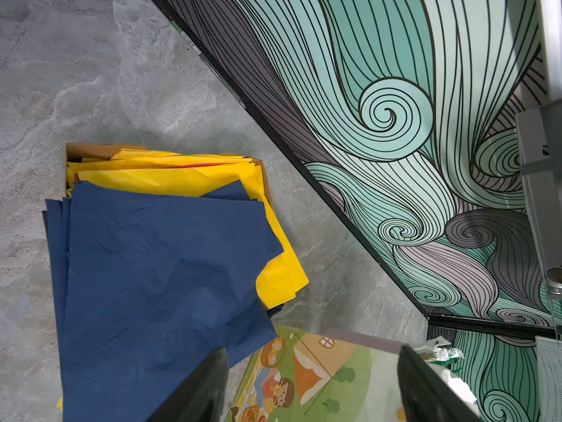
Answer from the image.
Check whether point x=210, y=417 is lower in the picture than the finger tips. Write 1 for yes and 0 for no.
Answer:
1.
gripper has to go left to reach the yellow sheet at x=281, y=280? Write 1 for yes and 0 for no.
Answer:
1
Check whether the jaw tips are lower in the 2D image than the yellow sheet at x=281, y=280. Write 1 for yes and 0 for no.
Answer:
1.
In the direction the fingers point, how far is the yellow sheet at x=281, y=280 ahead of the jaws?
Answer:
The yellow sheet at x=281, y=280: 21.1 centimetres.
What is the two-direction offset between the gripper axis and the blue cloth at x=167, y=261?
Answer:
You'd move 14.9 centimetres to the left and 6.0 centimetres down.
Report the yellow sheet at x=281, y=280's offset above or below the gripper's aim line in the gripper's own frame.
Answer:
Move the gripper 14.0 centimetres down.
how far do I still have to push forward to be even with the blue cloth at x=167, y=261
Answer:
14.5 centimetres.
